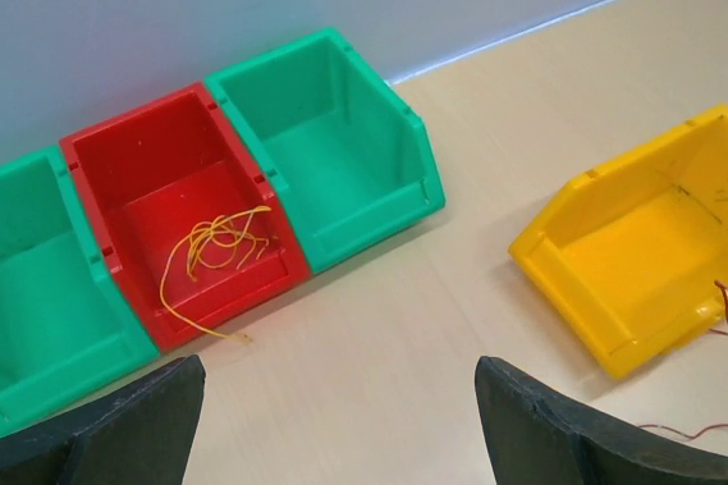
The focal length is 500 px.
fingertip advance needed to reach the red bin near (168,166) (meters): 0.29
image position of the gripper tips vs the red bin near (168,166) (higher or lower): lower
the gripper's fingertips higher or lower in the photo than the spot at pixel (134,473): higher
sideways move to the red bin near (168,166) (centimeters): left 16
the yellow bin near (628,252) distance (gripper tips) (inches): 13
